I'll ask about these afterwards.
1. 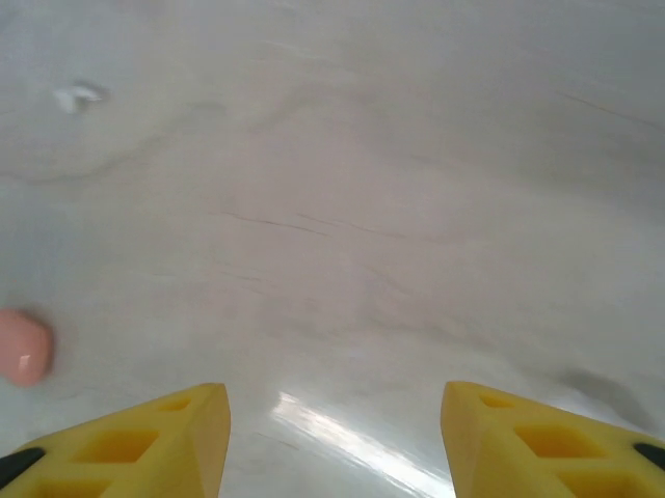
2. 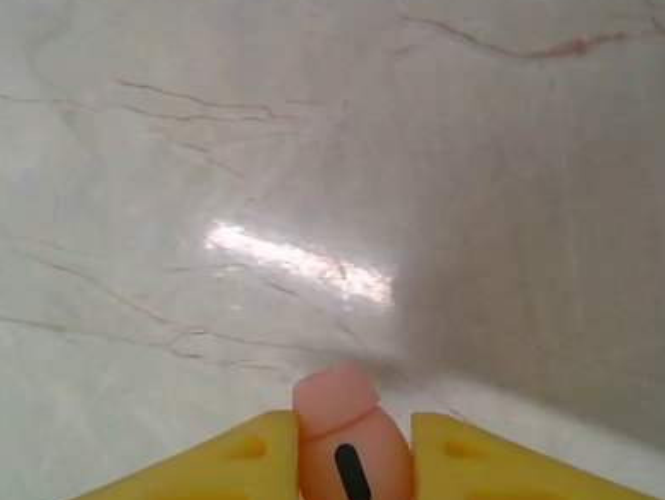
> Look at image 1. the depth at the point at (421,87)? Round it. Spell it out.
Seventeen centimetres
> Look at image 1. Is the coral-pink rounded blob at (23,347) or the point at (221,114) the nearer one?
The point at (221,114)
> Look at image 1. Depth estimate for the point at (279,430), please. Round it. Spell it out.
Twenty-one centimetres
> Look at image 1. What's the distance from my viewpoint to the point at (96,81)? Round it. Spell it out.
Twenty-six centimetres
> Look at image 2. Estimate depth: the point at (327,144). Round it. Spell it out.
Ten centimetres
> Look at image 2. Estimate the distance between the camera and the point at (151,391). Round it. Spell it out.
Fourteen centimetres
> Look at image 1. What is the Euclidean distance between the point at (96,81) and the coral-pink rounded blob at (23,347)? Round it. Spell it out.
Eighteen centimetres
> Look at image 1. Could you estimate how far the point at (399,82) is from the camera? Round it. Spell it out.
Eighteen centimetres
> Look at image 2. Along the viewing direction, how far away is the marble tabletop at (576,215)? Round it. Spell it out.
Nine centimetres
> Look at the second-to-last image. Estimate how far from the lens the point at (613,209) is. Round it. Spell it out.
Fifteen centimetres
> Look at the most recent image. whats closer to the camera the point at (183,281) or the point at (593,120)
The point at (593,120)
